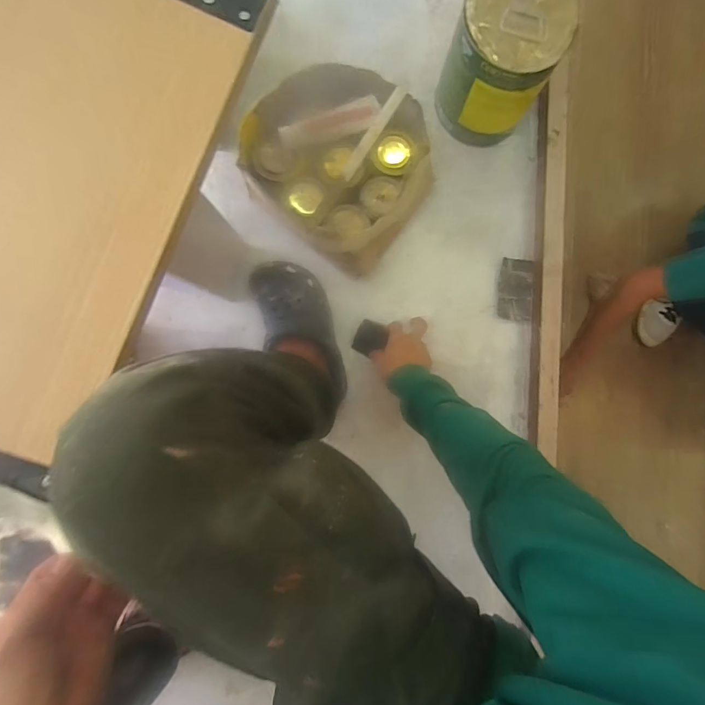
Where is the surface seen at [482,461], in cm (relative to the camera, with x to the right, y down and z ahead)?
(13.1, 10.8, 39.7)

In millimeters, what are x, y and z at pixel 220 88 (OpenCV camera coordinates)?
(-110, -228, 374)

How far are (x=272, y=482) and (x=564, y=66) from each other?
0.84 m

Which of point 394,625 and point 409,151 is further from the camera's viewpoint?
point 409,151

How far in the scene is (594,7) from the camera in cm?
108.0

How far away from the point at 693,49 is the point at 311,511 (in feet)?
5.50

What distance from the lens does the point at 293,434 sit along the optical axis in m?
0.36

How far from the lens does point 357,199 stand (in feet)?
2.14

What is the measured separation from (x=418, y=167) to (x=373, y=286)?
20.5 cm

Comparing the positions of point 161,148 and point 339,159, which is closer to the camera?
point 161,148

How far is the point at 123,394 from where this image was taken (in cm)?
24.7

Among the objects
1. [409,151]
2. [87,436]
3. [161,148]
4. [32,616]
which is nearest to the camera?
[87,436]

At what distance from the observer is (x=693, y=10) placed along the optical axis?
109.7 cm

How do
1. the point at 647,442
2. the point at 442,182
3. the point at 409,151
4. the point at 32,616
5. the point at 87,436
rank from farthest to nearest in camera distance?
the point at 647,442
the point at 442,182
the point at 409,151
the point at 32,616
the point at 87,436

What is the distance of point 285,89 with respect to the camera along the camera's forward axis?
2.061ft

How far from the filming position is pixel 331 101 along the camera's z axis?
631 millimetres

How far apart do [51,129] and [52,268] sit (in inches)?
4.72

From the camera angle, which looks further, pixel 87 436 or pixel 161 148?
pixel 161 148

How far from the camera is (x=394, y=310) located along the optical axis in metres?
0.73

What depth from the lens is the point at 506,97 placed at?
591 mm

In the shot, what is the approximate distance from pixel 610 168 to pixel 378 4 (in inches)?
29.47

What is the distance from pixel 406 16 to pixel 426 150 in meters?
0.31

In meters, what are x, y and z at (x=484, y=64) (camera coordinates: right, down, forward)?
(0.184, -0.396, 0.552)
